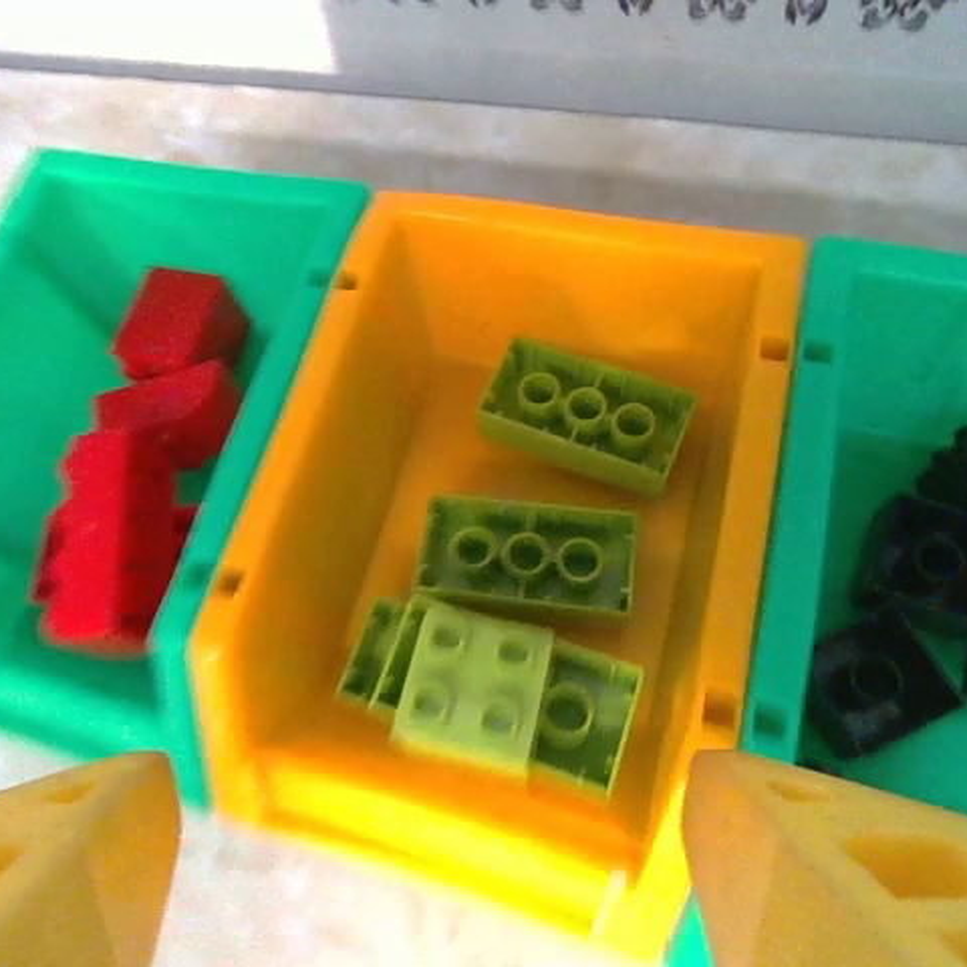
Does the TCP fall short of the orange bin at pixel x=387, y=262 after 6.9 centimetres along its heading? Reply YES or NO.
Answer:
YES.
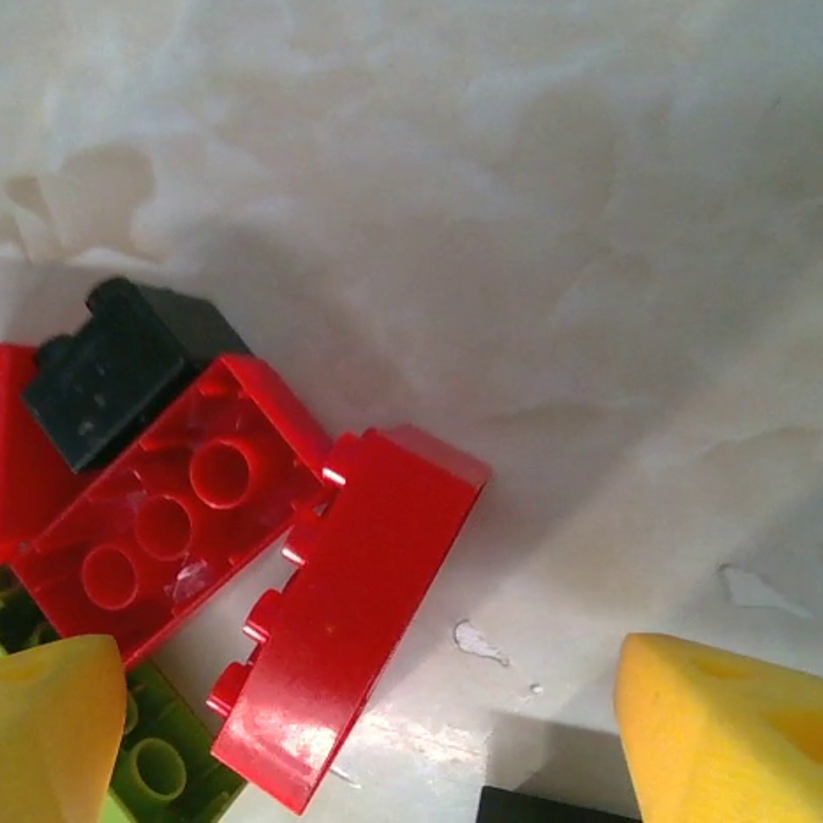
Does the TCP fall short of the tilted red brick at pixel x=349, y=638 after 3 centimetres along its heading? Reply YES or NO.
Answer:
NO.
